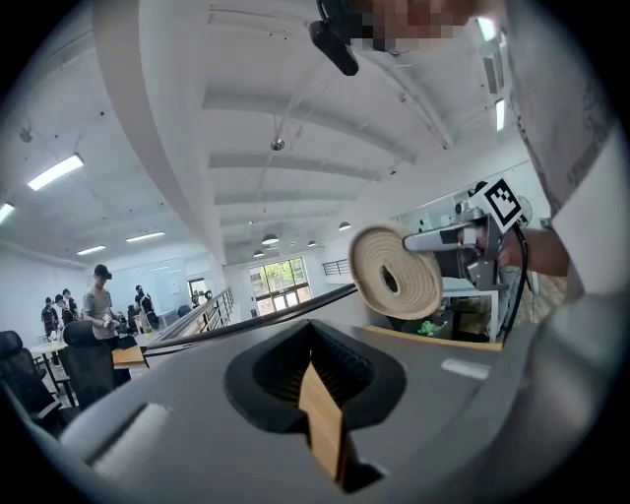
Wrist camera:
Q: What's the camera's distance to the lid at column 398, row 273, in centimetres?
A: Around 24.0 centimetres.
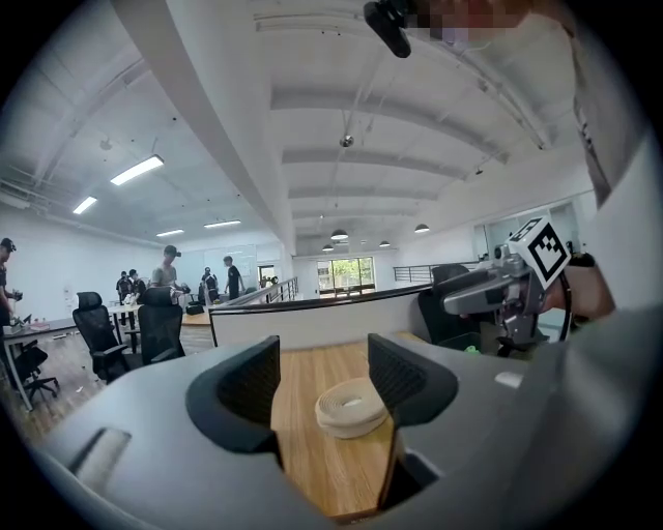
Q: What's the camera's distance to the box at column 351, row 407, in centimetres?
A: Around 35.0 centimetres.
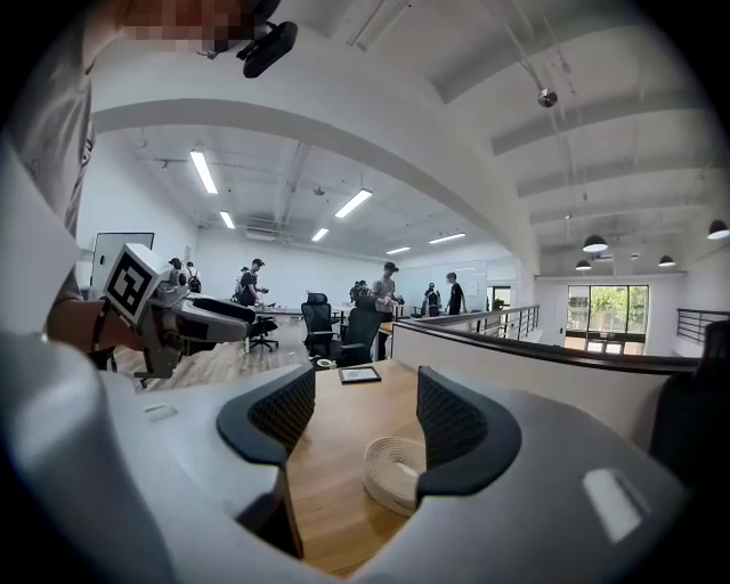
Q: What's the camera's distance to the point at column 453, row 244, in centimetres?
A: Around 524.5 centimetres.
